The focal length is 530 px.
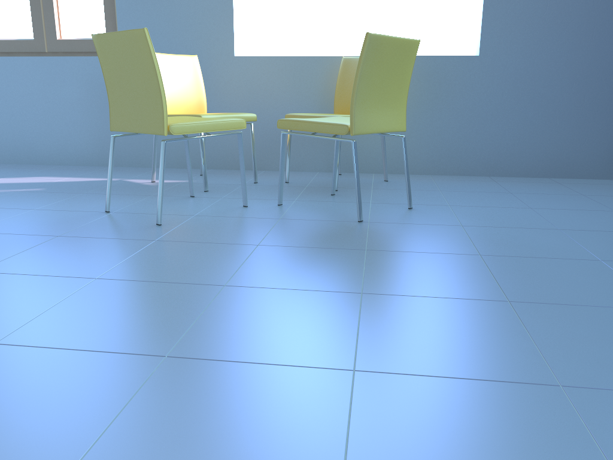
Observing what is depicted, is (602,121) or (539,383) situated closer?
(539,383)

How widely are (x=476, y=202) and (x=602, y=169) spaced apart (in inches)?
48.2

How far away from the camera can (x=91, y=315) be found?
3.87ft

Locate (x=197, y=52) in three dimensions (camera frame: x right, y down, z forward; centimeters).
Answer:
(-68, -112, 334)

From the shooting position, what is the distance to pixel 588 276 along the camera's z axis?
1.46m

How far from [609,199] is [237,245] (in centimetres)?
189

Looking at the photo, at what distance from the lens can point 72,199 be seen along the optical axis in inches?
97.8

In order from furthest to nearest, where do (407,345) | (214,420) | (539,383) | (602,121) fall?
(602,121), (407,345), (539,383), (214,420)

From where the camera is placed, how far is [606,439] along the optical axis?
764 millimetres

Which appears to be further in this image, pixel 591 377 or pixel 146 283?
pixel 146 283

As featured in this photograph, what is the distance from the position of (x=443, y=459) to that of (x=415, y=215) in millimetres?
1545

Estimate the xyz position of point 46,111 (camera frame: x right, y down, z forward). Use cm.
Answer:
(-175, -80, 357)

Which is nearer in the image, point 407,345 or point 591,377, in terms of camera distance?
point 591,377

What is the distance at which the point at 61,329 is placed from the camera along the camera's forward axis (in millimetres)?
1108

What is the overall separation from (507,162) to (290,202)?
5.12 feet

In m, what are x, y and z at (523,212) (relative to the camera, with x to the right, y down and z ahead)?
(0.92, -0.07, 2.26)

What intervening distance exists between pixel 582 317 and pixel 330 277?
613 mm

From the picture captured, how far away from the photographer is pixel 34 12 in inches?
137

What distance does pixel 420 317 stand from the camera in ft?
3.88

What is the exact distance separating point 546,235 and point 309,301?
3.51 feet

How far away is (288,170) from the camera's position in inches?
117

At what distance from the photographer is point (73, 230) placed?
6.29 feet

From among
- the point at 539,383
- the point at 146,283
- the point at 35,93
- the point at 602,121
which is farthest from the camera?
the point at 35,93
